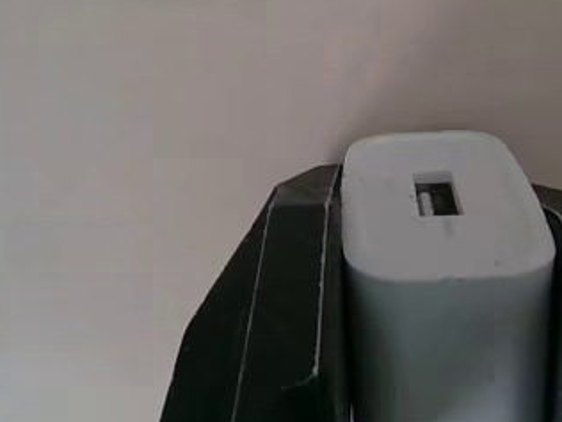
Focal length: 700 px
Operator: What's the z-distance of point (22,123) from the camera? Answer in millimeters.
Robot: Point (22,123) lies at roughly 99mm from the camera.
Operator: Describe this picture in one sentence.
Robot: A pale, rounded block-like object with a small rectangular opening in its top sits against a dark, angular part with scuffed edges, in front of a plain light surface.
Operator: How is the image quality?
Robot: The picture is dim and slightly soft, with little fine detail.
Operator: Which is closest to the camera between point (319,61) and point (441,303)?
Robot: When point (319,61) and point (441,303) are compared by distance to the camera, the closer is point (441,303).
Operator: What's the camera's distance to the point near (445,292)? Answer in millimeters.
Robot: From the viewpoint of this photo, the point near (445,292) is 70mm away.
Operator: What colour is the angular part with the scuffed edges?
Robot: Black or very dark grey
